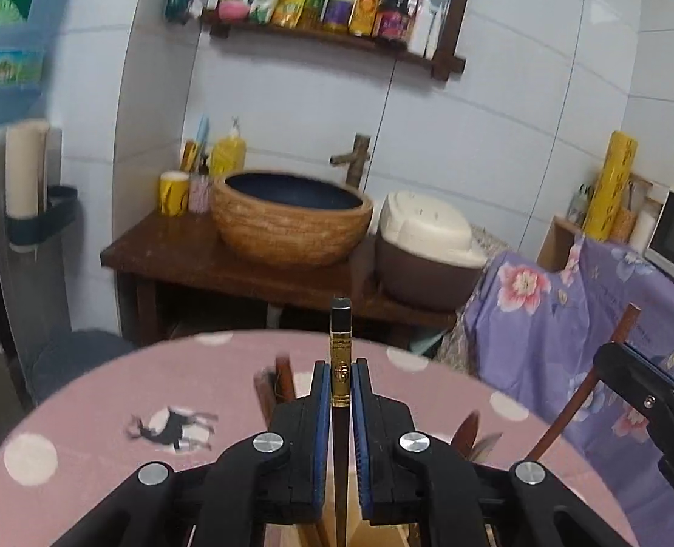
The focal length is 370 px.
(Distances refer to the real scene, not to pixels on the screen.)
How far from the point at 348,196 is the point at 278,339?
20.17 inches

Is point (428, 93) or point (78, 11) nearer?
point (78, 11)

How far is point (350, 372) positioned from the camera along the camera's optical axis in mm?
116

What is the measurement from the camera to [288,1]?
805mm

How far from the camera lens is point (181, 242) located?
0.819m

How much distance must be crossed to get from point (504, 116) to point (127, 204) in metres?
1.121

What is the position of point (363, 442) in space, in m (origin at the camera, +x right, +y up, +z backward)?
(0.006, -0.040, -0.082)

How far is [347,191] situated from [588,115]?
925mm

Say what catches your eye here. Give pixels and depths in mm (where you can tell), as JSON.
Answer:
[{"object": "woven bowl sink", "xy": [292, 221], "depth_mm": 719}, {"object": "dark chopstick", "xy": [340, 355]}, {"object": "rice cooker", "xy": [425, 245], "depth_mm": 687}, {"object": "wooden counter", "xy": [219, 264], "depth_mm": 763}, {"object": "pink table", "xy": [98, 464], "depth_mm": 294}]

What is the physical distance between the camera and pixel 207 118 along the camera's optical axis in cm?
99.0

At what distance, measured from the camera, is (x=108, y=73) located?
59.3cm

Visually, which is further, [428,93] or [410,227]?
[428,93]

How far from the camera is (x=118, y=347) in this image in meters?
0.815

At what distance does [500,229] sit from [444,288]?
614 mm

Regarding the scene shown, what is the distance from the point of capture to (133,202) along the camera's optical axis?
0.820 m

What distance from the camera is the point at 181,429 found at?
37.4cm

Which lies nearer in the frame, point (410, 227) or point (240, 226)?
point (410, 227)

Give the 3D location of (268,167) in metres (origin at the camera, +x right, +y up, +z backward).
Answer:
(-0.210, 0.324, -1.092)
